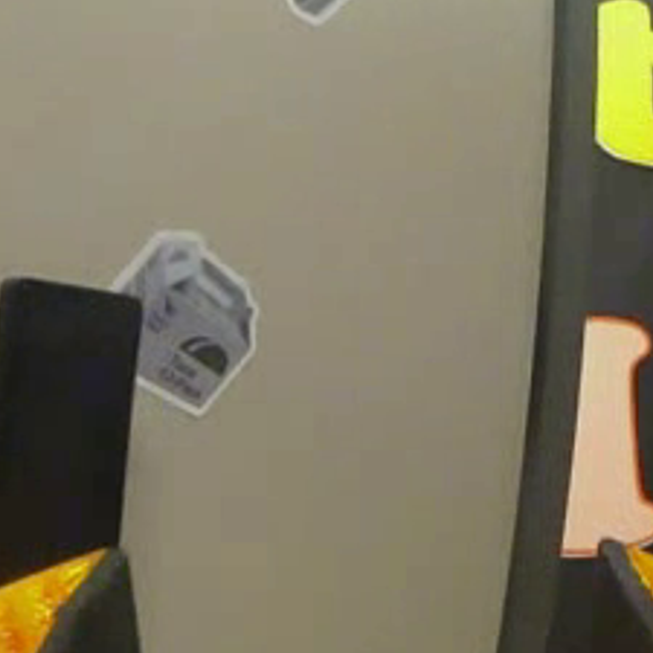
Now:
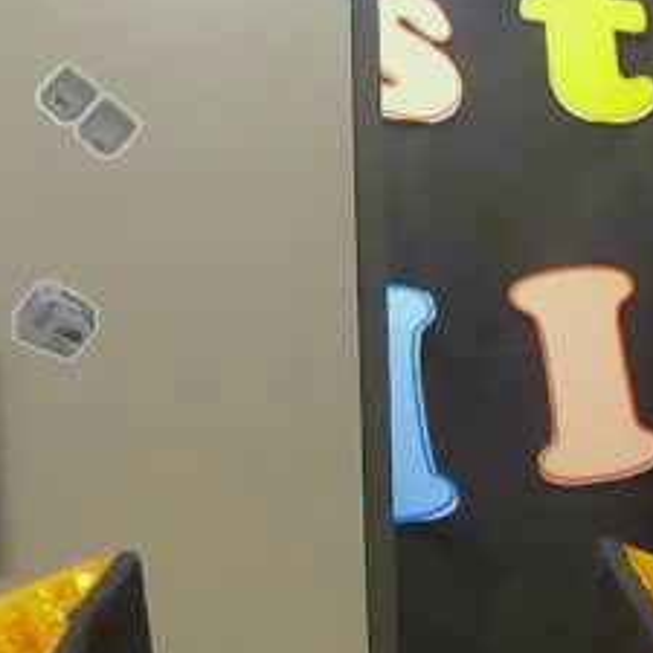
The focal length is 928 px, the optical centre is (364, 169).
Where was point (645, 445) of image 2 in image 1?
[647, 519]
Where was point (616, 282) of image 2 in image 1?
[635, 339]
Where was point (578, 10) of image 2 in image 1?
[621, 38]
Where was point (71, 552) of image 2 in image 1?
out of view
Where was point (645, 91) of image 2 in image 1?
out of view
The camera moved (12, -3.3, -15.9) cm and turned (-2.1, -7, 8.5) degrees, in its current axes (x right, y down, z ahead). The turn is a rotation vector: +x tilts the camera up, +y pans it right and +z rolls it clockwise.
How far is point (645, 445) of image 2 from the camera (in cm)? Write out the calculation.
In image 1: (647, 519)
Lens distortion: too large to triangulate
Depth by eye ≈ 98.7 cm
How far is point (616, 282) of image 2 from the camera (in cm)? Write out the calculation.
In image 1: (635, 339)
Lens distortion: too large to triangulate
Depth by eye ≈ 105.6 cm
